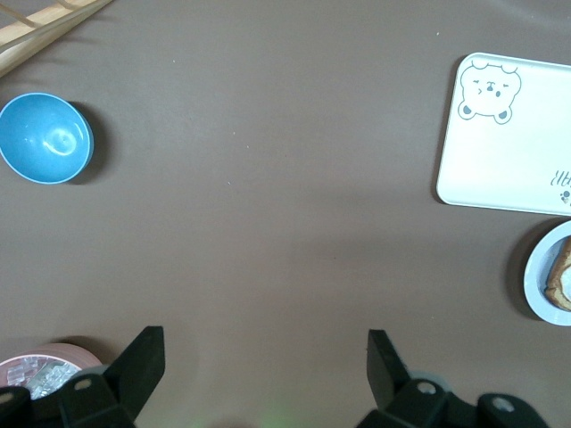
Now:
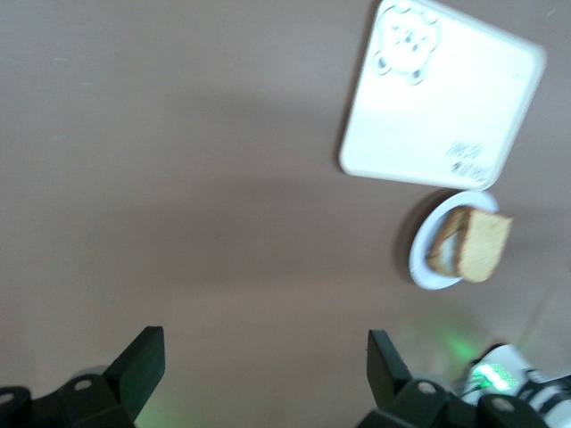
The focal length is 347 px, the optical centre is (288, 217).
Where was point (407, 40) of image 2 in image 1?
[489, 89]
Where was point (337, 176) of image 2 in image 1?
[436, 207]
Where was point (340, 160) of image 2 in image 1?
[437, 191]
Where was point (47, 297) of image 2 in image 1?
[212, 299]
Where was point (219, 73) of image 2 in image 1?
[334, 132]
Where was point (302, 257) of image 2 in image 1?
[408, 281]
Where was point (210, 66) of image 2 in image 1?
[327, 127]
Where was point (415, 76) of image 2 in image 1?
[502, 116]
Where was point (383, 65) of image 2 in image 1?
[468, 111]
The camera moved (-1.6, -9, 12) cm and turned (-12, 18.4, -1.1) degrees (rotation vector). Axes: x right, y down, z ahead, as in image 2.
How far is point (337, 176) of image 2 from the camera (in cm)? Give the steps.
In image 1: (436, 207)
Lens distortion: small
Corrected for the turn = (436, 207) rotated by (12, -18.4, 1.1) degrees = (319, 138)
Disparity in y = 138 - 176 = -38 px
Pixels from centre = 138 - 217 = -79 px
Depth = (focal length * move down - pixels from centre * move ahead) / disparity = (347 * (-9) - (-79) * 12) / (-38) = (-3123 - (-948)) / (-38) = -2175 / (-38) = 57.2 cm
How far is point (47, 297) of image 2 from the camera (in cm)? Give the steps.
In image 1: (212, 299)
Lens distortion: small
Corrected for the turn = (212, 299) rotated by (12, -18.4, 1.1) degrees = (84, 227)
Disparity in y = 227 - 297 = -70 px
Pixels from centre = 227 - 217 = 10 px
Depth = (focal length * move down - pixels from centre * move ahead) / disparity = (347 * (-9) - 10 * 12) / (-70) = (-3123 - 120) / (-70) = -3243 / (-70) = 46.3 cm
